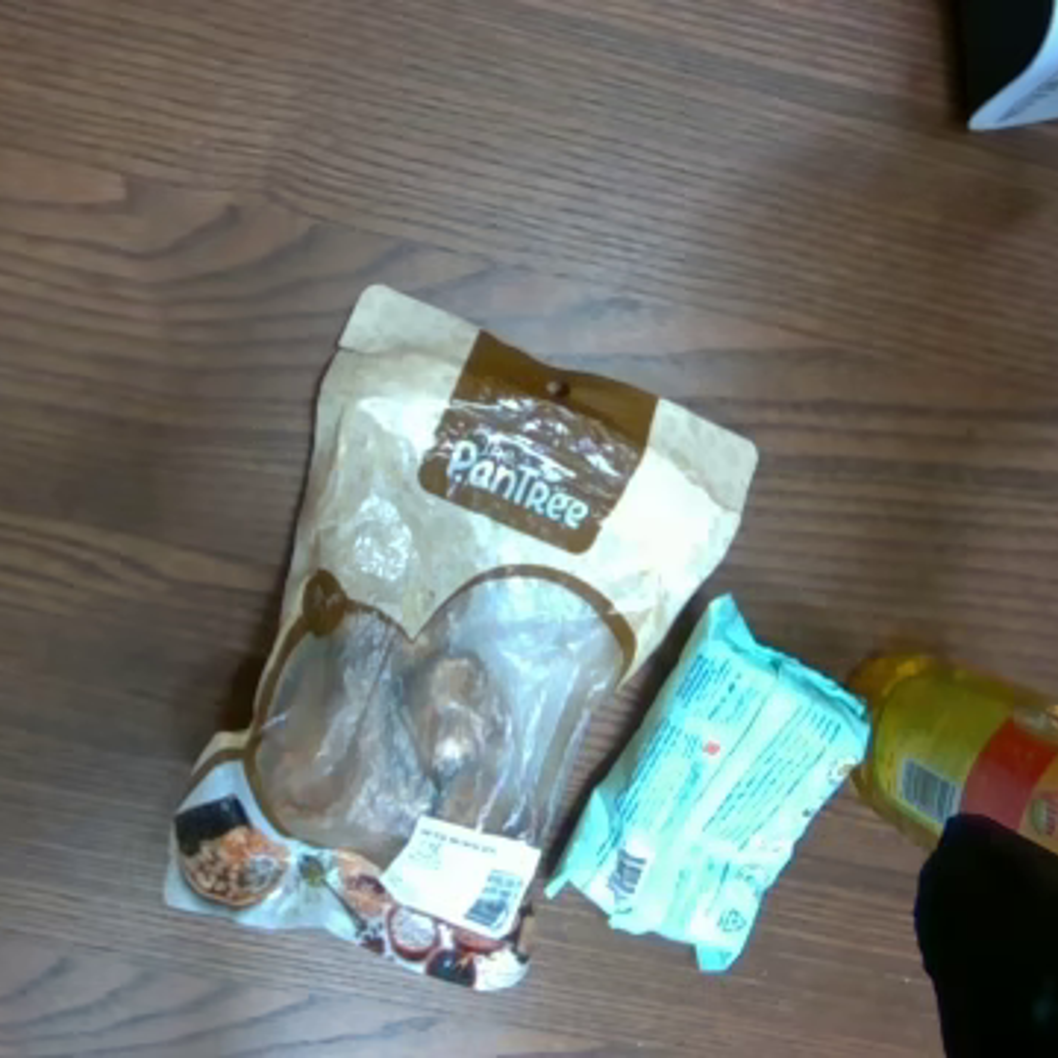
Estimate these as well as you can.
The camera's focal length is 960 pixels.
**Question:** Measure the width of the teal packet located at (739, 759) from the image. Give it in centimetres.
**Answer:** 7.1

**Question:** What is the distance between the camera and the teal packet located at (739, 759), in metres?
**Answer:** 0.339

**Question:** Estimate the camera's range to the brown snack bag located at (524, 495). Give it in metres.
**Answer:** 0.337

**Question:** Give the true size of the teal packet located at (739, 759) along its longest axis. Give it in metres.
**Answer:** 0.116

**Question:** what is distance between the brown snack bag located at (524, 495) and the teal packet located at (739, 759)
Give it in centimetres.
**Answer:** 12.1

